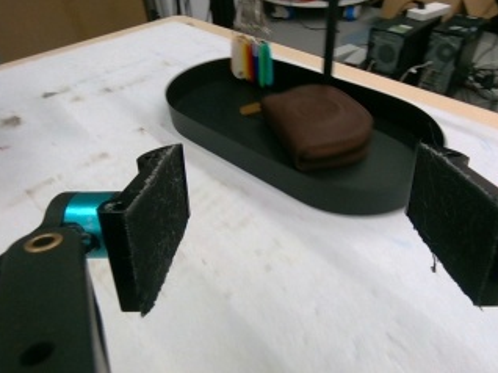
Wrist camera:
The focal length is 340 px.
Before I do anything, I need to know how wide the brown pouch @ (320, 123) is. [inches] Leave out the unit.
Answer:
3.6
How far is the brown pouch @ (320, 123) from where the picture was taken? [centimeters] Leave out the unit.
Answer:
30.7
